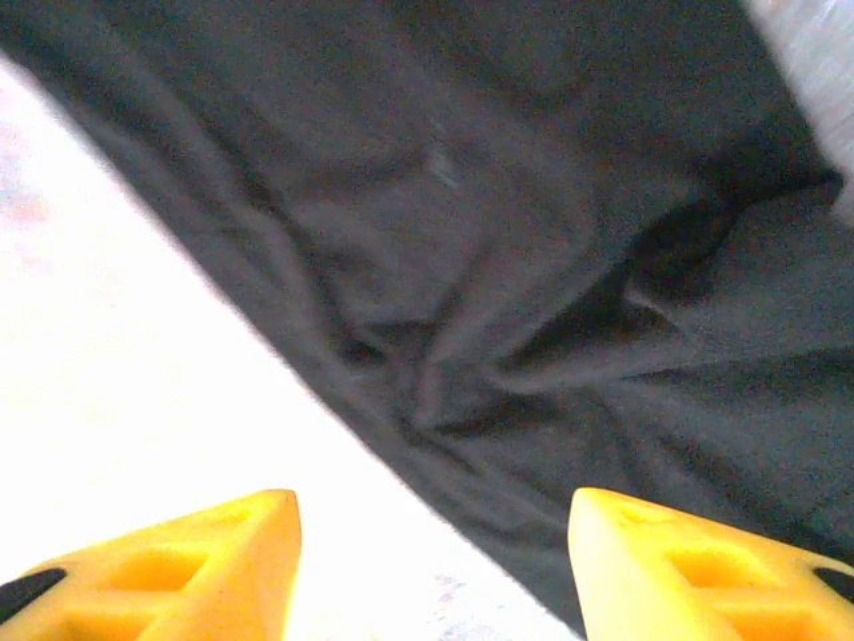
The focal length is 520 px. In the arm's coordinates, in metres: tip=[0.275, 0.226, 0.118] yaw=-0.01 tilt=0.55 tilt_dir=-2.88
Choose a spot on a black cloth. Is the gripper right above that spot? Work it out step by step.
Black cloth: at (535, 237)
Spot straight below the gripper: (595, 273)
Offset right in the picture: about -0.021 m
Offset up in the picture: about 0.007 m
Picture right, in the arm's axes = (cos(yaw), sin(yaw)) = (cos(-0.01), sin(-0.01)) = (1.000, -0.010)
Picture up, in the arm's axes = (-sin(yaw), cos(yaw)) = (0.010, 1.000)
Move = offset right * picture right + offset up * picture up = -0.021 * (1.000, -0.010) + 0.007 * (0.010, 1.000) = (-0.021, 0.007) m
New position = tip + move = (0.275, 0.226) + (-0.021, 0.007) = (0.254, 0.233) m
Length of the move = sqrt((-0.021)^2 + 0.007^2) = 0.022 m
Lined up (within 0.02 m)? 0.022 >= 0.02, so no
